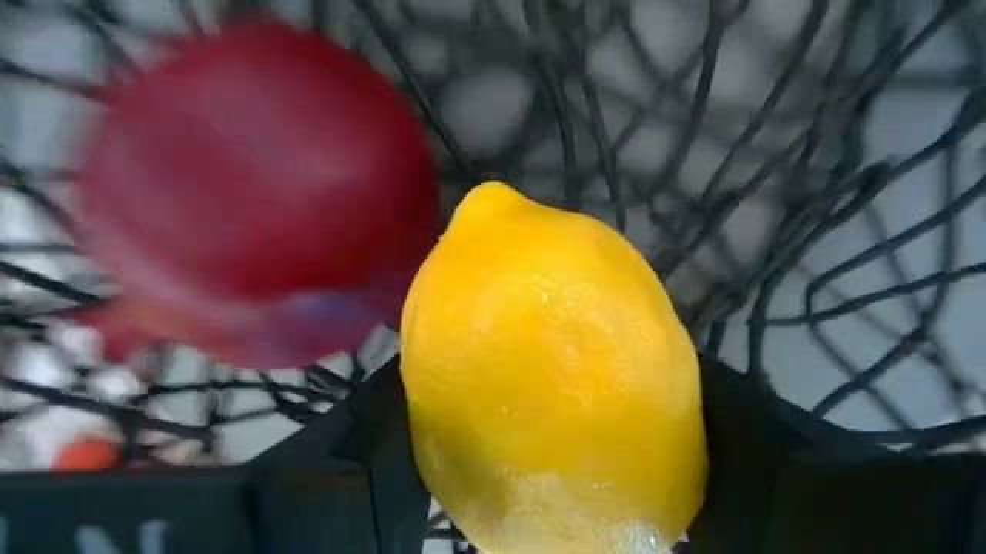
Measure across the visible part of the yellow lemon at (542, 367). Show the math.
Real span ≈ 4.5 cm
Opposite edges: (399, 367), (698, 367)
Span in pixels = 698 − 399 = 299 px
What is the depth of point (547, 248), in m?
0.07
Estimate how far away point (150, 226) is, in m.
0.10
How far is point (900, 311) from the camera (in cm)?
18.0
